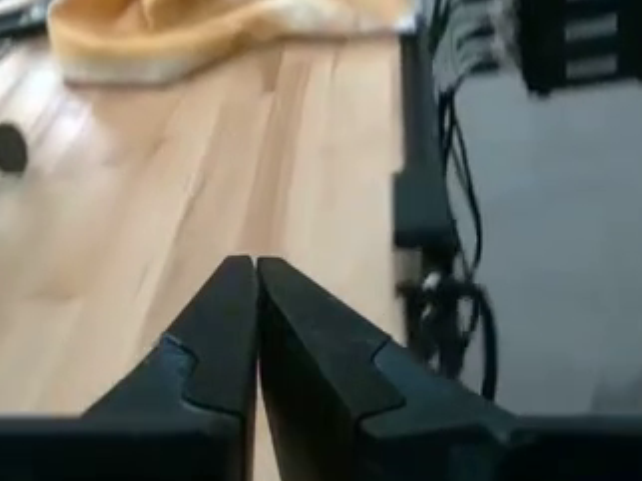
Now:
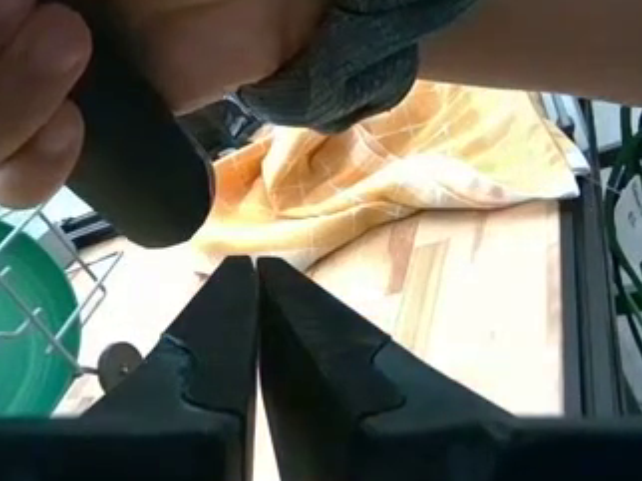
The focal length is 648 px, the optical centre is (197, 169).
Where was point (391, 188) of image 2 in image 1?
[263, 17]
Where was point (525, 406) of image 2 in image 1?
[376, 158]
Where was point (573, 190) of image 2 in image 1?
[412, 26]
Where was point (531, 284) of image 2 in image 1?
[379, 86]
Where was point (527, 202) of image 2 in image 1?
[378, 32]
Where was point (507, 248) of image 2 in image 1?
[360, 63]
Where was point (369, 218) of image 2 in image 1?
[243, 40]
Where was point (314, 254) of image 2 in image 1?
[192, 64]
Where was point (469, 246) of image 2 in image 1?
[329, 62]
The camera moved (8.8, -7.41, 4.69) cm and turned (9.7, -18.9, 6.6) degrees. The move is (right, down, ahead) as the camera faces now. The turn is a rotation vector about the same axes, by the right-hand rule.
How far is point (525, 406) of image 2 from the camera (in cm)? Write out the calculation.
Match in image 1: (376, 158)
Lens distortion: small
Corrected for the turn = (376, 158) rotated by (-9.7, 18.9, -6.6) degrees = (647, 238)
Parallax in y = 238 - 406 = -168 px
Pixels from centre = 238 - 169 = 69 px
Depth = (focal length · move down - pixels from centre · move ahead) / parallax = (648 · (-7.41) - 69 · 4.69) / (-168) = (-4801.68 - 323.61) / (-168) = -5125.29 / (-168) = 30.5 cm
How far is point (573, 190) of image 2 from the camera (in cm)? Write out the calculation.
Match in image 1: (412, 26)
Lens distortion: small
Corrected for the turn = (412, 26) rotated by (-9.7, 18.9, -6.6) degrees = (662, 82)
Parallax in y = 82 - 190 = -108 px
Pixels from centre = 82 - 169 = -87 px
Depth = (focal length · move down - pixels from centre · move ahead) / parallax = (648 · (-7.41) - (-87) · 4.69) / (-108) = (-4801.68 - (-408.03)) / (-108) = -4393.65 / (-108) = 40.7 cm
